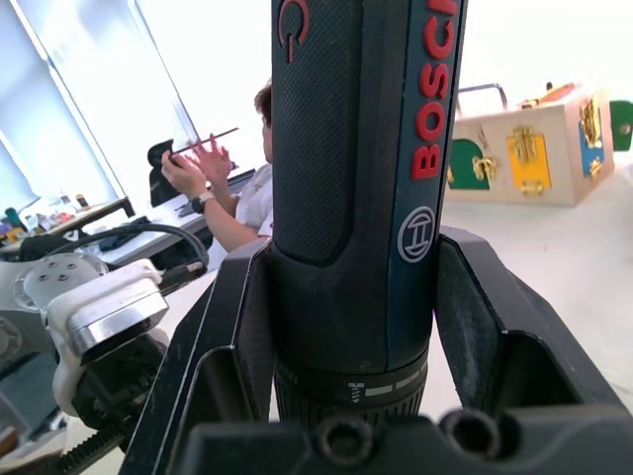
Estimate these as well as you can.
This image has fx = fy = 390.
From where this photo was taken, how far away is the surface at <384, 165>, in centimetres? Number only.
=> 6.7
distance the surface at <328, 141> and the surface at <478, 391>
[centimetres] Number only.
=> 5.0
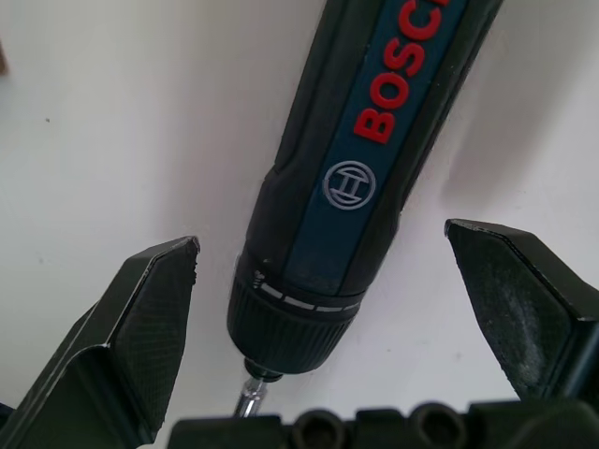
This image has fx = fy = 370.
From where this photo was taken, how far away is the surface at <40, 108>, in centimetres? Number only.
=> 12.6
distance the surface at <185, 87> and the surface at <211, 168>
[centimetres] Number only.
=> 2.6
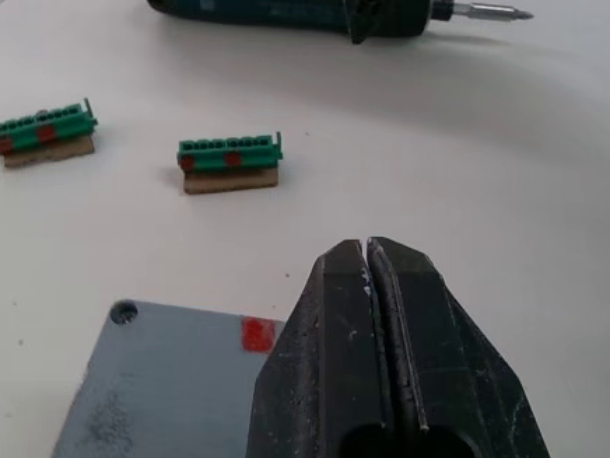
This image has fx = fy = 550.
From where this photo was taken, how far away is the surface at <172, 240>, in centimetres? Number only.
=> 24.6
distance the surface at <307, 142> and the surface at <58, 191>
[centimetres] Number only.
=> 12.3
